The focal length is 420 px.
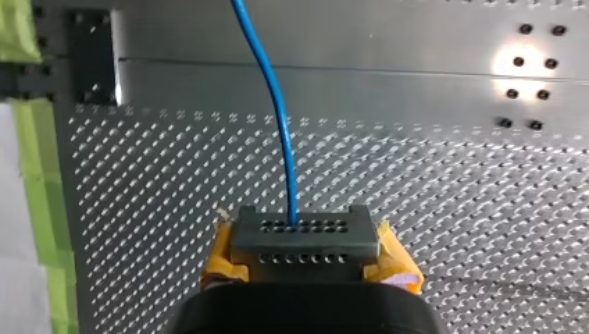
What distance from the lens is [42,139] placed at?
0.500 m

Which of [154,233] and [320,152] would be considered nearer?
[320,152]

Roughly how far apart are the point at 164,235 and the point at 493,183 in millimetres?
388

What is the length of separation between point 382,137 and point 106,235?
0.362 m

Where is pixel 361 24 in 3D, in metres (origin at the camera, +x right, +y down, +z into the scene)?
(0.065, -0.153, 0.417)

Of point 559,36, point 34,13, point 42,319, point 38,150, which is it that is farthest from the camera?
point 42,319

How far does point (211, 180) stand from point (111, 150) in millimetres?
123

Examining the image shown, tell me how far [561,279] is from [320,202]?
28.7cm

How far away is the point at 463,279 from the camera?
19.27 inches

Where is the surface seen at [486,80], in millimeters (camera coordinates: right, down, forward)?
(190, -98, 419)

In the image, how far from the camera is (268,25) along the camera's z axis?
1.404 feet

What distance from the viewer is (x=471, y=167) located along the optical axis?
448mm

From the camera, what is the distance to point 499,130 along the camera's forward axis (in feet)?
1.419

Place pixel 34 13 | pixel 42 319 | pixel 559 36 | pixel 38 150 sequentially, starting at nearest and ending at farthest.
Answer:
1. pixel 559 36
2. pixel 34 13
3. pixel 38 150
4. pixel 42 319

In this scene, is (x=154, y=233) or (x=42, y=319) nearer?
(x=154, y=233)

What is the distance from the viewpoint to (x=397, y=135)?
1.466ft

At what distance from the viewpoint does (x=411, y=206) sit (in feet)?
1.540

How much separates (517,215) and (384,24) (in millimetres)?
250

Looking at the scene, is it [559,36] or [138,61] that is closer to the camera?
[559,36]

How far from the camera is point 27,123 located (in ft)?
1.623

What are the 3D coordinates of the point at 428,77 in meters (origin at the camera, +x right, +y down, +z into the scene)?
(0.134, -0.103, 0.425)

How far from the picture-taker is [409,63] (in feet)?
1.387

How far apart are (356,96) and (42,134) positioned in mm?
370
